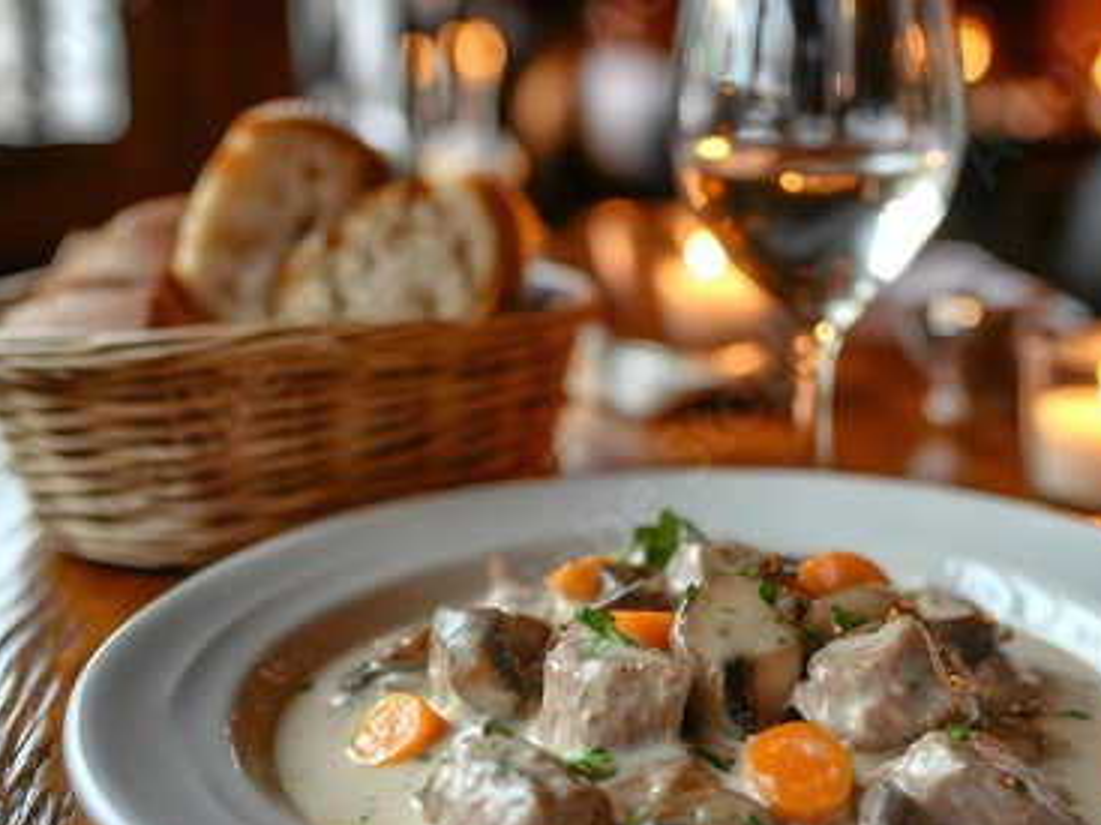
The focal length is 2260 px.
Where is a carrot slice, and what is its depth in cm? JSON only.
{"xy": [394, 730], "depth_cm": 52.6}
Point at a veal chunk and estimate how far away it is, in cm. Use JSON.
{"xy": [985, 790], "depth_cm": 47.5}
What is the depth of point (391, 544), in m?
0.619
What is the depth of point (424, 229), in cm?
71.9
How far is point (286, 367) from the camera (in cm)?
63.1
